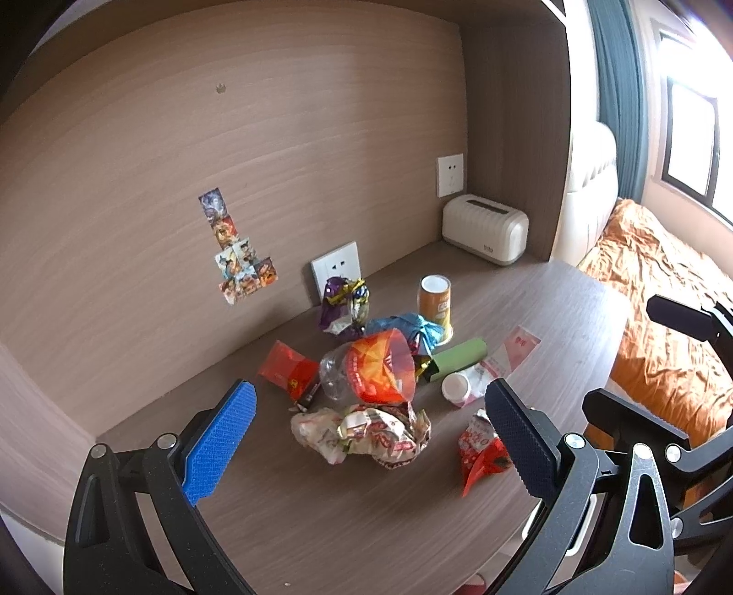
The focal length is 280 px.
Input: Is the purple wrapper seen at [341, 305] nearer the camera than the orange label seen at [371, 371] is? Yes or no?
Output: No
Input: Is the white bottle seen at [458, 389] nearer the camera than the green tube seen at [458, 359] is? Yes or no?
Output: Yes
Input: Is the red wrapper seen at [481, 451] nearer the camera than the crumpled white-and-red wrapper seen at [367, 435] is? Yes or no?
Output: Yes
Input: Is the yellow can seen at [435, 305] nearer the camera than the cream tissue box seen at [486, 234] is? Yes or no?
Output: Yes
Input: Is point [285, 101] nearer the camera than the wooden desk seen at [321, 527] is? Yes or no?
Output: No
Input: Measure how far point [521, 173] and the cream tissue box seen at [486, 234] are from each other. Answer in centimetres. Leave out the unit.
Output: 15.5
